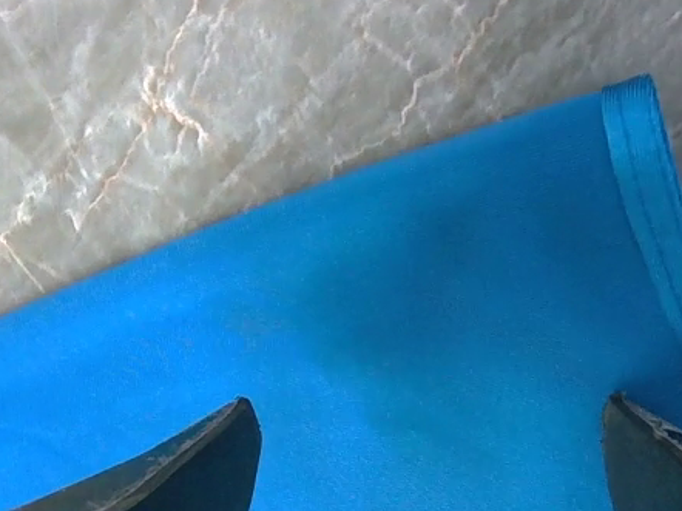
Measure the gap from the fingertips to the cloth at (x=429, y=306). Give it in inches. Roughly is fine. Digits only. 1
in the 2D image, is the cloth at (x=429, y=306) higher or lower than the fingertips higher
